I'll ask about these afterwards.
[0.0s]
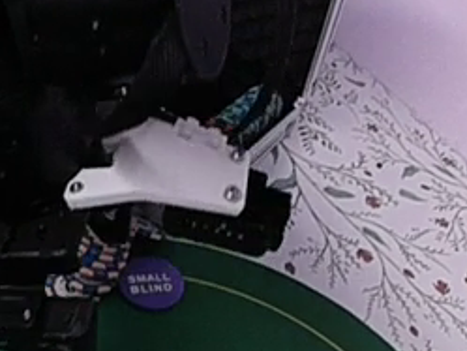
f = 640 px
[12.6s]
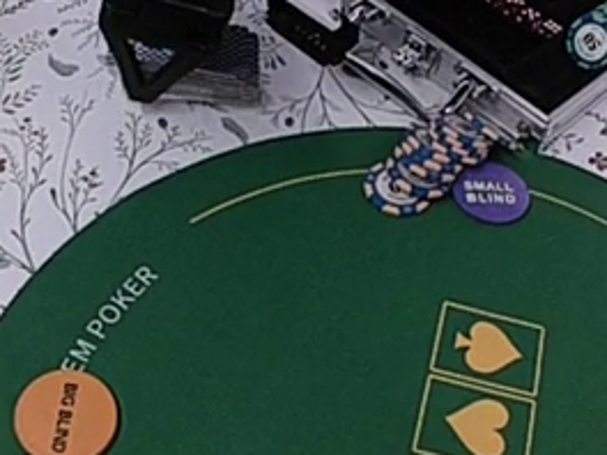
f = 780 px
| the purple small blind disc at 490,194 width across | 1.7 in |
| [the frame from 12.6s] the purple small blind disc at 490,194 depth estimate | 18.1 in |
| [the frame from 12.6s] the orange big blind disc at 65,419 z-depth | 12.6 in |
